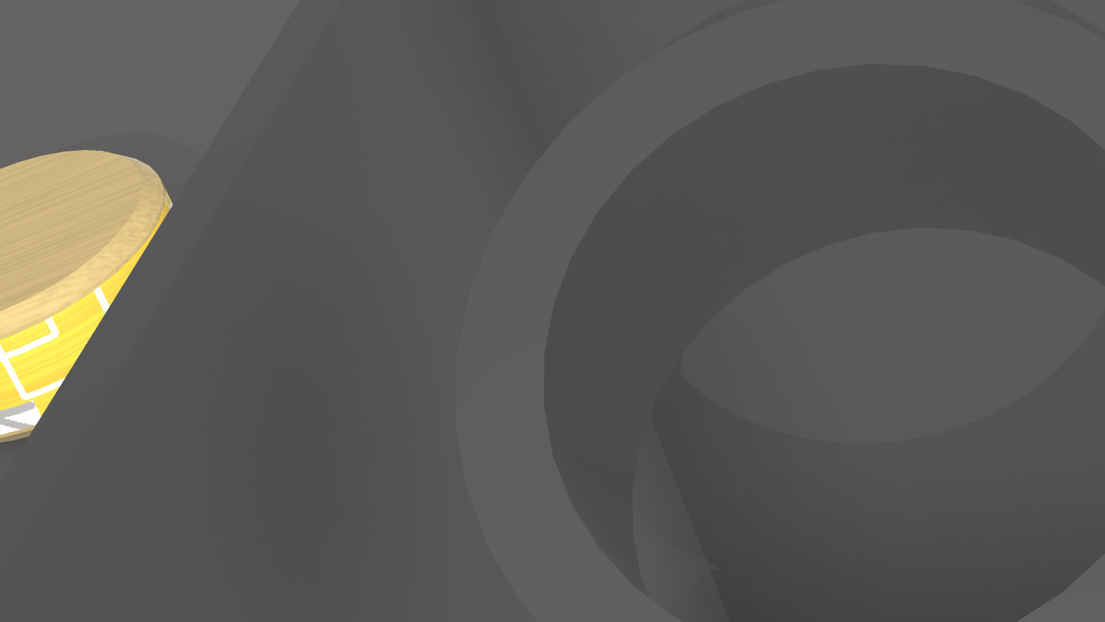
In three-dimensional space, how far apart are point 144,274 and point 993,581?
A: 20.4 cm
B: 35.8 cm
A
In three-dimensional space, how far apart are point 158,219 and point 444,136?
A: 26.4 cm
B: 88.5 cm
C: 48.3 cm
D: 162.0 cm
A
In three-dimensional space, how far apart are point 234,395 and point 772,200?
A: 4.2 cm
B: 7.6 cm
B
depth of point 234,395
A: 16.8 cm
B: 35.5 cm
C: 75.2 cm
B
